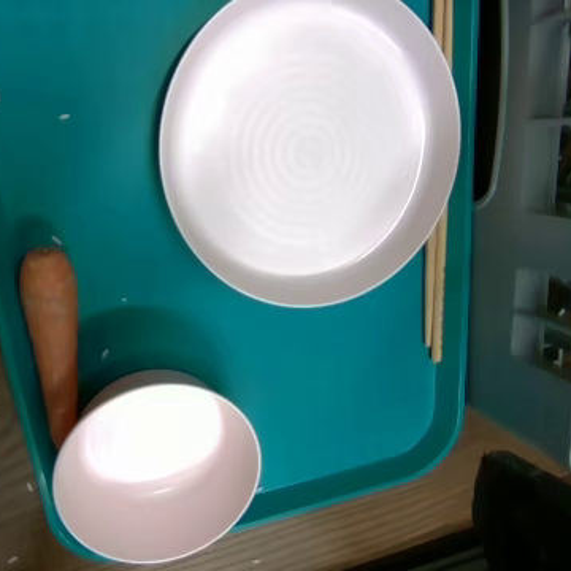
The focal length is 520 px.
The bowl near column 157, row 468 is positioned to the gripper's left.
The approach depth from the fingertips to the bowl near column 157, row 468 is about 7 in.
